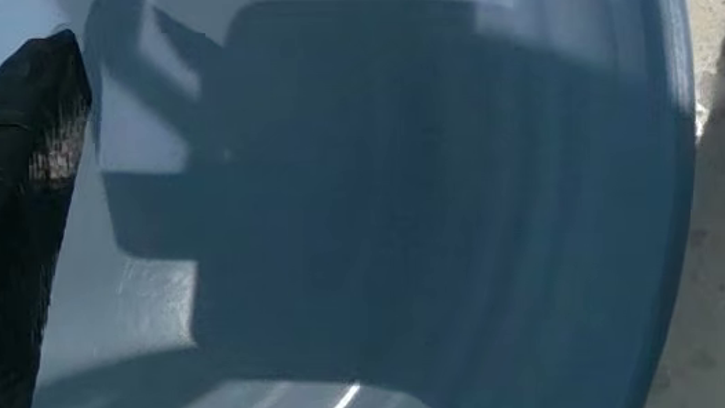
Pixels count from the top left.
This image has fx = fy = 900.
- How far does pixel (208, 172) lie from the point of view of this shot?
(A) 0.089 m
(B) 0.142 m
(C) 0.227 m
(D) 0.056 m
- (B) 0.142 m
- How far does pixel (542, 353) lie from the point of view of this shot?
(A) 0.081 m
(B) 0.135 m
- (B) 0.135 m
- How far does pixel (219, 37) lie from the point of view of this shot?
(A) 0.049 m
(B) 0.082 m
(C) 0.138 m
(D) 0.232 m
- (C) 0.138 m
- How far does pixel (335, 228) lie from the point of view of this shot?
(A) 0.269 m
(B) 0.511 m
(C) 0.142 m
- (C) 0.142 m
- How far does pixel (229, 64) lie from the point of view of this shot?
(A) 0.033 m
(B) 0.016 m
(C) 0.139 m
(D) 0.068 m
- (C) 0.139 m
